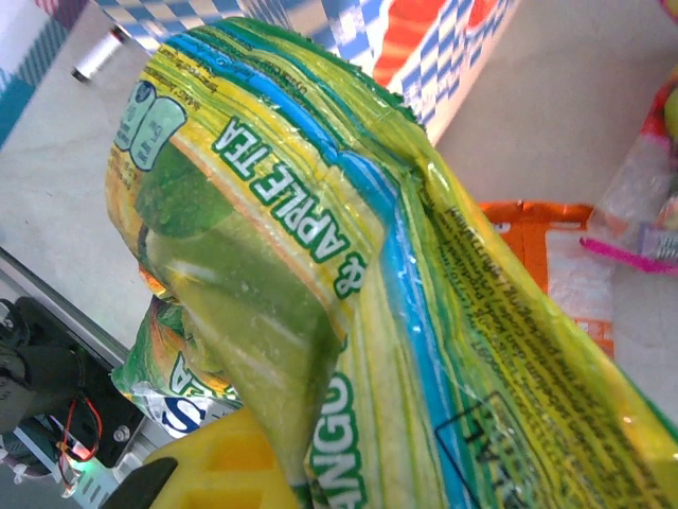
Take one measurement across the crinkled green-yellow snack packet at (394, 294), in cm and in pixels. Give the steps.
True size ~ 4.9 cm
Opposite edges: (254, 413), (484, 219)
Size in the image = sqrt((484 - 254)**2 + (413 - 219)**2) = 301 px
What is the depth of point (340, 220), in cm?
6.8
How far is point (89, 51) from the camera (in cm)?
47.3
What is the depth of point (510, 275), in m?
0.064
